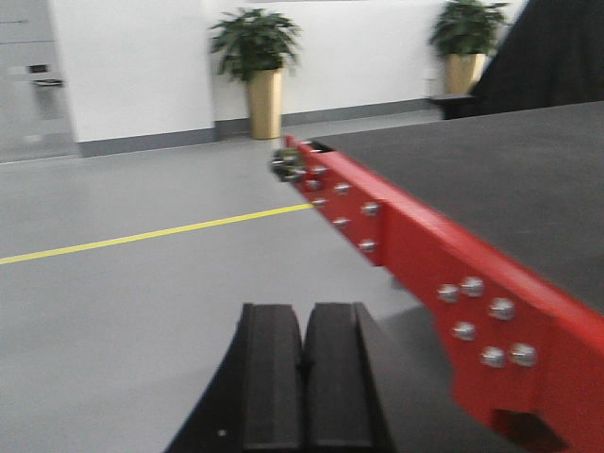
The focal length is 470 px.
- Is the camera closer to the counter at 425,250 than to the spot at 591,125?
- Yes.
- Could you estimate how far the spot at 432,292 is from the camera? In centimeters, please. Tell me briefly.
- From where the picture was taken, the spot at 432,292 is about 49 cm away.
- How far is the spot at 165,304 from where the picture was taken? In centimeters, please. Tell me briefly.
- In camera coordinates, the spot at 165,304 has a depth of 169 cm.
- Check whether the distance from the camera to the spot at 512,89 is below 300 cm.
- Yes.
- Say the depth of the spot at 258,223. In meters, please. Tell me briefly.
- The spot at 258,223 sits 2.28 m from the camera.
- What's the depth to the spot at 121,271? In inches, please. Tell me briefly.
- Seen from the camera, the spot at 121,271 lies at a depth of 75 in.
